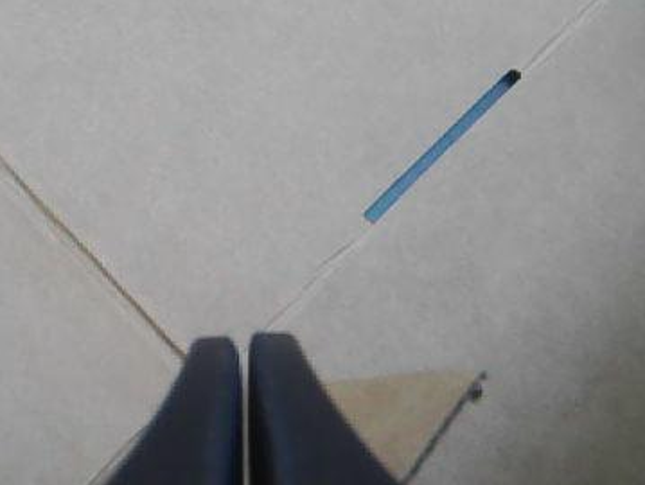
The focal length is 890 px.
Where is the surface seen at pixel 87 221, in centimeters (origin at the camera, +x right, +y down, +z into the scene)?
(-5.6, -0.5, 21.0)

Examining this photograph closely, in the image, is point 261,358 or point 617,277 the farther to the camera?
point 617,277

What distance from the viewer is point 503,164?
23.5 centimetres

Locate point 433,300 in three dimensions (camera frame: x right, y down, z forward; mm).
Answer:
(27, 14, 224)

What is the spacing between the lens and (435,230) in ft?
0.747

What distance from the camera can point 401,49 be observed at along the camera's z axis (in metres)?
0.235

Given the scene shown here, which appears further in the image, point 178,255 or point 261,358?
point 178,255

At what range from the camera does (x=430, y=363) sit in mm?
221

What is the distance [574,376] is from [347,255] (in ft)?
0.203

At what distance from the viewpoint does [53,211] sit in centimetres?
20.9

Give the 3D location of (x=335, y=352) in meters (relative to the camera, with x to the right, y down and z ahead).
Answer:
(0.003, 0.026, 0.216)

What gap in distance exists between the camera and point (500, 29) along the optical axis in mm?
242

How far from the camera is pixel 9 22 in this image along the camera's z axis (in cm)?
21.6

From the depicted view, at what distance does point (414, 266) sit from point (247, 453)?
12.6 centimetres

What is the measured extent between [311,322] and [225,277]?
0.92 inches

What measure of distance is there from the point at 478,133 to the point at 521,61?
0.081ft

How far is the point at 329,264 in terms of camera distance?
0.722 feet

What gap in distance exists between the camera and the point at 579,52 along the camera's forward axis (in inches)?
9.67

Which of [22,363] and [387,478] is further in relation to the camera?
[22,363]

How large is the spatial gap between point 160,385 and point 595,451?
0.342 feet

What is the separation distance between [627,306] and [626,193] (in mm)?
30
